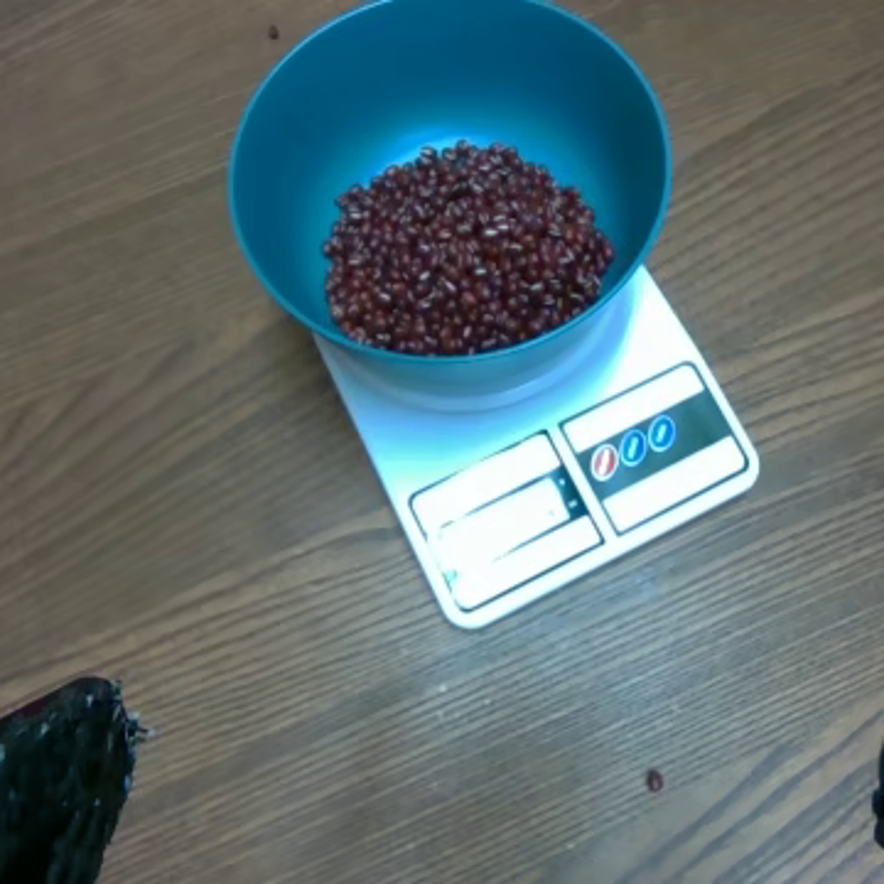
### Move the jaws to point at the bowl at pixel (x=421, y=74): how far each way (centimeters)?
left 4.4 centimetres and up 6.4 centimetres

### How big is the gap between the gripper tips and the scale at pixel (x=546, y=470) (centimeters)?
about 25.4 centimetres

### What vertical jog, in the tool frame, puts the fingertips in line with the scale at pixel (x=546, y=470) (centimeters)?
down 9.1 centimetres

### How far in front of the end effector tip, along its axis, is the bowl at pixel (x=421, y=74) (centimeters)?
about 31.8 centimetres

